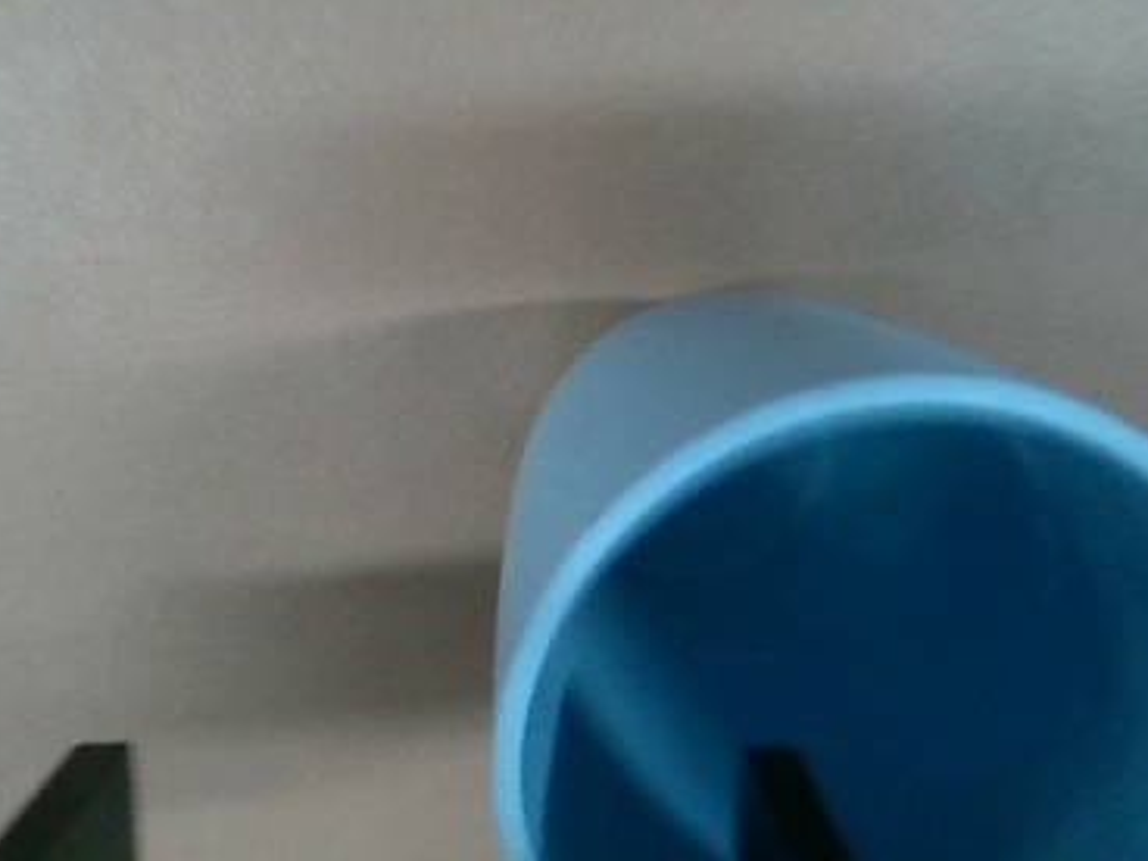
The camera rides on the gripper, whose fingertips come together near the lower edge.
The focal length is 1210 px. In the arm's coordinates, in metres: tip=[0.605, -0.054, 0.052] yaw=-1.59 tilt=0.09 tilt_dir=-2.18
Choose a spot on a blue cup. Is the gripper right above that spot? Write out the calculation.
Blue cup: at (800, 528)
Spot straight below the gripper: (428, 671)
Offset right in the image ≈ 0.068 m
Offset up in the image ≈ 0.025 m
Image right, in the arm's axes = (cos(yaw), sin(yaw)) = (cos(-1.59), sin(-1.59)) = (-0.019, -1.000)
Image up, in the arm's axes = (-sin(yaw), cos(yaw)) = (1.000, -0.019)
Move = offset right × image right + offset up × image up = 0.068 × (-0.019, -1.000) + 0.025 × (1.000, -0.019) = (0.024, -0.068) m
New position = tip + move = (0.605, -0.054) + (0.024, -0.068) = (0.629, -0.122) m
Distance to move = √(0.024² + (-0.068)²) = 0.072 m
Lined up (within 0.02 m)? 0.072 ≥ 0.02, so no
